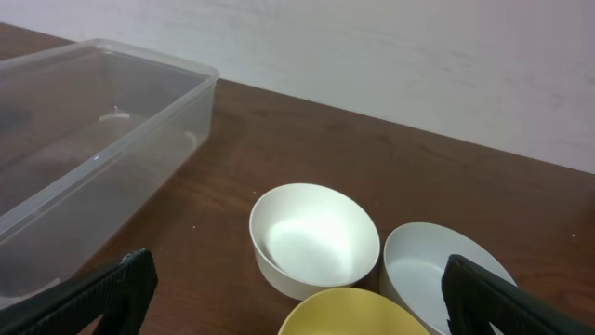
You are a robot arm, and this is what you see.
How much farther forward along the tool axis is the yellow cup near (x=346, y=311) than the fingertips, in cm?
The yellow cup near (x=346, y=311) is 9.4 cm ahead.
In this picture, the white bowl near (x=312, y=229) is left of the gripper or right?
Confirmed: right.
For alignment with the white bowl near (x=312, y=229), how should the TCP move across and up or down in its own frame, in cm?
Shift 1.8 cm right and 12.6 cm down.
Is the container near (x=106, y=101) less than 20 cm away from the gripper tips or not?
no
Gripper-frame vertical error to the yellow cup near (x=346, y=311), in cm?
The gripper should go 12.8 cm down.
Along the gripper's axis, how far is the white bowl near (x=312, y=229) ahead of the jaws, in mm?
Looks like 196 mm.
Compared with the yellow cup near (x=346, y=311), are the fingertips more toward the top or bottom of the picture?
The fingertips are closer to the top edge than the yellow cup near (x=346, y=311).
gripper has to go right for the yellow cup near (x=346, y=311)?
yes
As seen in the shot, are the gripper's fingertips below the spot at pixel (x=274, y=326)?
No.
